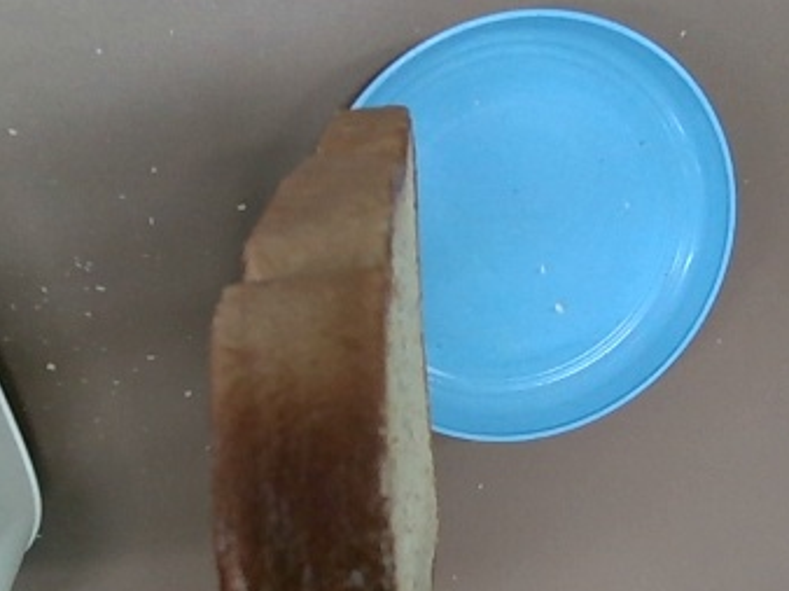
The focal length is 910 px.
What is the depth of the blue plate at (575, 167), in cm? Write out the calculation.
Actual size ≈ 19.4 cm
Opposite edges: (514, 12), (610, 409)
Size in pixels = sqrt((610 - 514)^2 + (409 - 12)^2) = 408 px
Depth = focal length * actual size / size in pixels = 910 * 19.4 / 408 = 43.3 cm
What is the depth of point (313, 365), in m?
0.102
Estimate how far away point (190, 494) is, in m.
0.449
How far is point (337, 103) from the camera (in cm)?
38.9
